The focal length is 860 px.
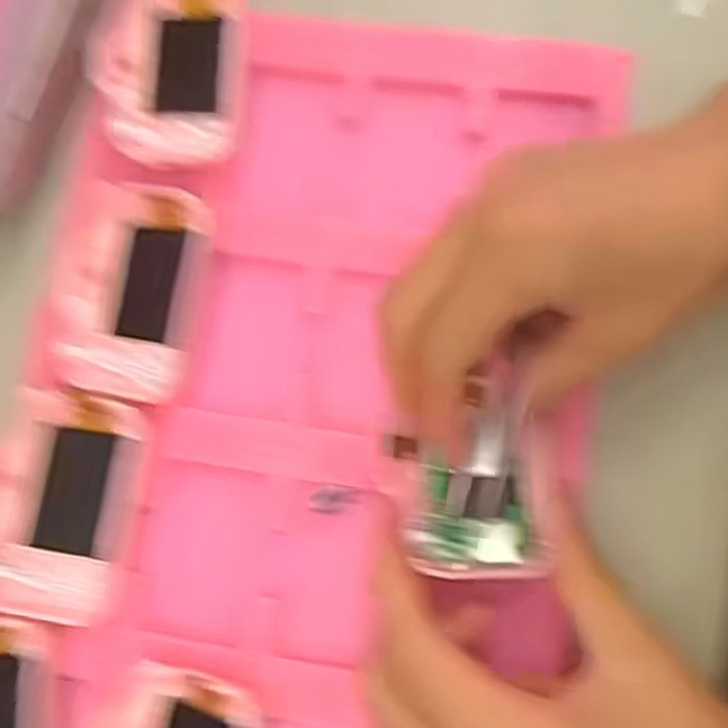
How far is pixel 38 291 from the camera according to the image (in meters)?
0.359

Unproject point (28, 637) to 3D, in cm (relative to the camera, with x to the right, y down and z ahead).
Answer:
(-12.5, 10.2, 33.3)

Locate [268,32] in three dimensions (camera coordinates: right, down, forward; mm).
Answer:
(-42, -144, 371)

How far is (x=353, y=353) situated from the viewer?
13.66 inches

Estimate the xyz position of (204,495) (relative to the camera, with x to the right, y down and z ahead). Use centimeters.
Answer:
(-6.3, 5.2, 34.5)

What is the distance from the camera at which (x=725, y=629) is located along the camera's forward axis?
13.11 inches

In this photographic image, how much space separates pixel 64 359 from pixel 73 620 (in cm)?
10.0

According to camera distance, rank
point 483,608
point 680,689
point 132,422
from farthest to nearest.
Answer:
point 132,422, point 483,608, point 680,689

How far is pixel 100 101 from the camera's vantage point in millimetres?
358

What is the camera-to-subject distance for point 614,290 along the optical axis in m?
0.268

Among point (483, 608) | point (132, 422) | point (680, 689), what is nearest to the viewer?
point (680, 689)

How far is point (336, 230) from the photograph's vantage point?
359 mm

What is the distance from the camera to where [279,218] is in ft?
1.184

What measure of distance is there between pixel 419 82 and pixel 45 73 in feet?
0.502

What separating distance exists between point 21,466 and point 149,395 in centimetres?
5.7

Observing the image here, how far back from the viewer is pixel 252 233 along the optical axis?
360 millimetres

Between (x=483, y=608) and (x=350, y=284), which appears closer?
(x=483, y=608)

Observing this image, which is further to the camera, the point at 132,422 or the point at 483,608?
the point at 132,422

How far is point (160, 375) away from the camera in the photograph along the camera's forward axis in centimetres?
34.9

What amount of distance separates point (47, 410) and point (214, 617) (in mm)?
103

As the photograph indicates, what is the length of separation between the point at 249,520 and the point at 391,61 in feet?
0.653

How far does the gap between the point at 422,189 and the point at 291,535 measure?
14.9cm
